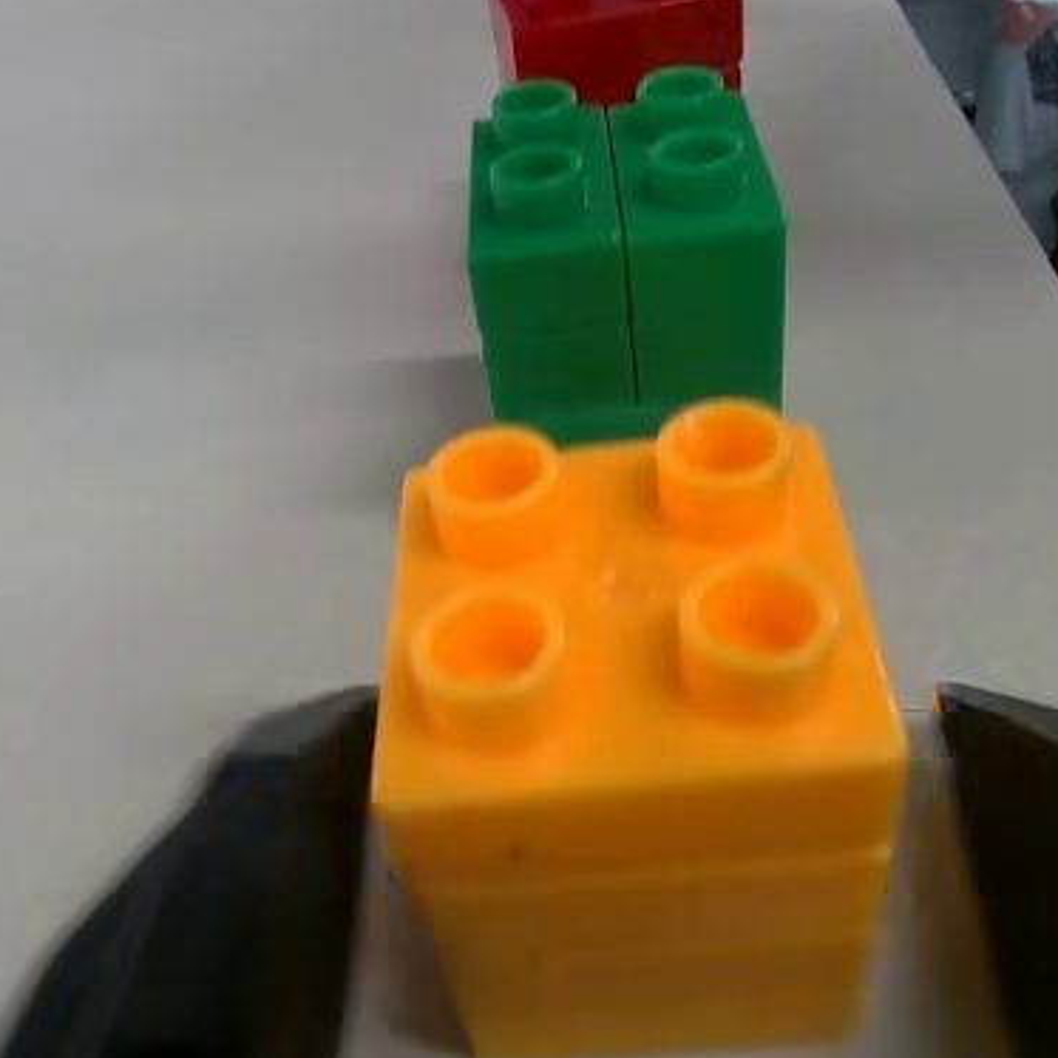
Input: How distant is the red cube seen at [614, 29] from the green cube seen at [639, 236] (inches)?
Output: About 2.1 inches, straight-line.
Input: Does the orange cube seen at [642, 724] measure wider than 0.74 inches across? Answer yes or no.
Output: yes
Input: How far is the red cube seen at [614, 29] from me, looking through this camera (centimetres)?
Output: Approximately 13.8 centimetres.
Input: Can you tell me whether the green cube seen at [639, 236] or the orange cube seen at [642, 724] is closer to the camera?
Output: It's the orange cube.
